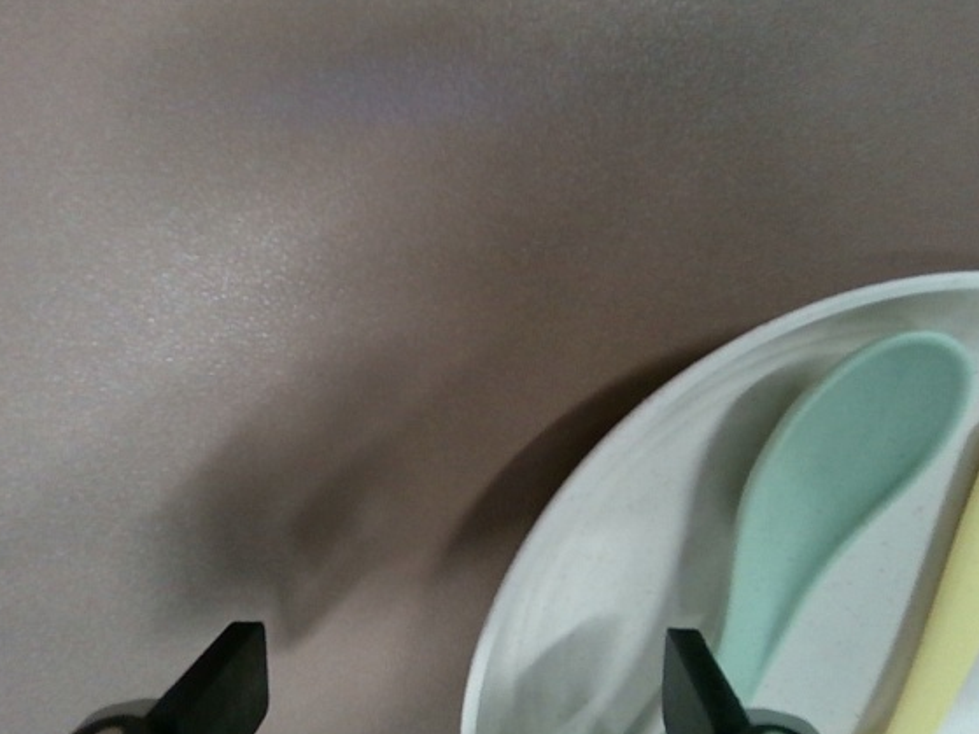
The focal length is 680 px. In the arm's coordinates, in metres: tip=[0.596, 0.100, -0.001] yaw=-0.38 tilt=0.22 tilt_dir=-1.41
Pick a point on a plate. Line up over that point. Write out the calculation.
Plate: pixel (622, 561)
Going straight down, the gripper lands at: (467, 667)
Error right in the picture: about 0.038 m
Error up in the picture: about 0.026 m
Picture right, in the arm's axes = (cos(yaw), sin(yaw)) = (cos(-0.38), sin(-0.38)) = (0.929, -0.371)
Picture up, in the arm's axes = (-sin(yaw), cos(yaw)) = (0.371, 0.929)
Move = error right * picture right + error up * picture up = 0.038 * (0.929, -0.371) + 0.026 * (0.371, 0.929) = (0.045, 0.010) m
New position = tip + move = (0.596, 0.100) + (0.045, 0.010) = (0.641, 0.110) m
Length of the move = sqrt(0.045^2 + 0.010^2) = 0.046 m
Already lined up (within 0.02 m)? 0.046 >= 0.02, so no
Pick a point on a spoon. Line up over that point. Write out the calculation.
Spoon: pixel (864, 430)
Going straight down, the gripper lands at: (467, 667)
Error right in the picture: about 0.085 m
Error up in the picture: about 0.061 m
Picture right, in the arm's axes = (cos(yaw), sin(yaw)) = (cos(-0.38), sin(-0.38)) = (0.929, -0.371)
Picture up, in the arm's axes = (-sin(yaw), cos(yaw)) = (0.371, 0.929)
Move = error right * picture right + error up * picture up = 0.085 * (0.929, -0.371) + 0.061 * (0.371, 0.929) = (0.102, 0.025) m
New position = tip + move = (0.596, 0.100) + (0.102, 0.025) = (0.698, 0.125) m
Length of the move = sqrt(0.102^2 + 0.025^2) = 0.105 m
Already lined up (within 0.02 m)? 0.105 >= 0.02, so no
